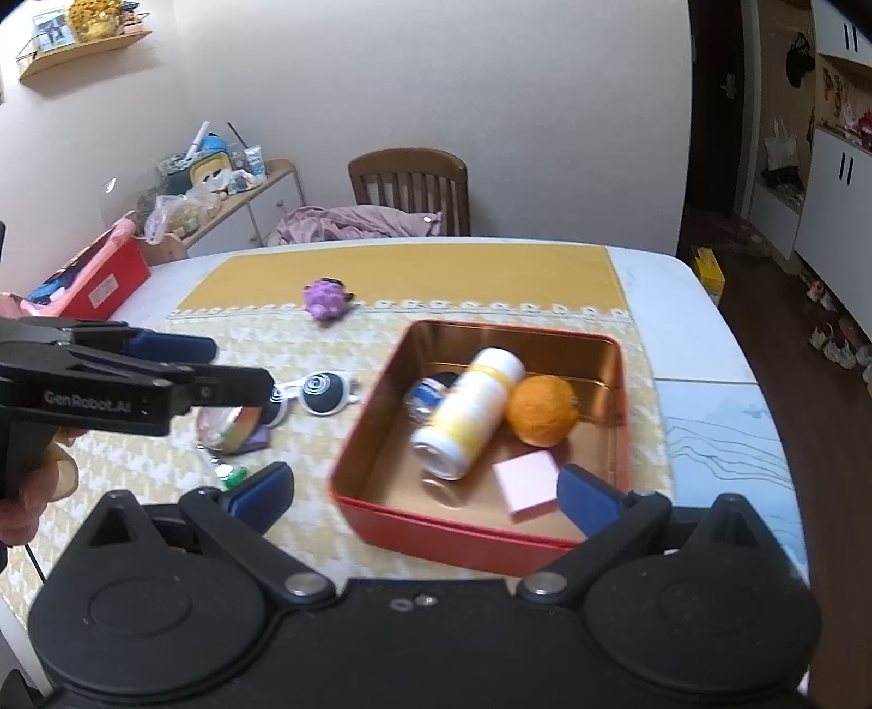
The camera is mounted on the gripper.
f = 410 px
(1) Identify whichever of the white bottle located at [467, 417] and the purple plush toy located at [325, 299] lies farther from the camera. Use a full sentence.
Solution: Of the white bottle located at [467, 417] and the purple plush toy located at [325, 299], the one sitting further away is the purple plush toy.
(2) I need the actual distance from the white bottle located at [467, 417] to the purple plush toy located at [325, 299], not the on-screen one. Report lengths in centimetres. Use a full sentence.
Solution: The estimated distance from the purple plush toy located at [325, 299] to the white bottle located at [467, 417] is 26.0 centimetres.
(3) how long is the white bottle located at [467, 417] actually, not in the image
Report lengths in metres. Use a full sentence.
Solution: Physically, the white bottle located at [467, 417] is about 0.114 metres in length.
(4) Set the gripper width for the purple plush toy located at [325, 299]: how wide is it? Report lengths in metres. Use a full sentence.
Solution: The purple plush toy located at [325, 299] measures 0.055 metres across.
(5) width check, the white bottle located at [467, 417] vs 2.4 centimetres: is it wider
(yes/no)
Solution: yes
